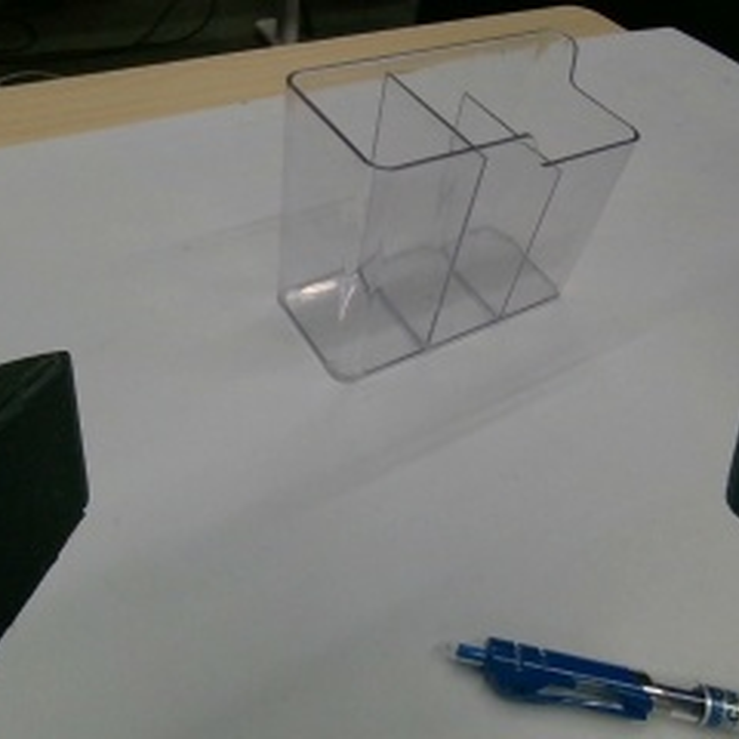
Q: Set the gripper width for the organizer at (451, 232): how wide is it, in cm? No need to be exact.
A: 14 centimetres
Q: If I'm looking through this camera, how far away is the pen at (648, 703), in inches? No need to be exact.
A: 8 inches
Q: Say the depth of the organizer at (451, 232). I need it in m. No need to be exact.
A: 0.23 metres
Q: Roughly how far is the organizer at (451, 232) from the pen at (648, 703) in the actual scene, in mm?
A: 162 millimetres
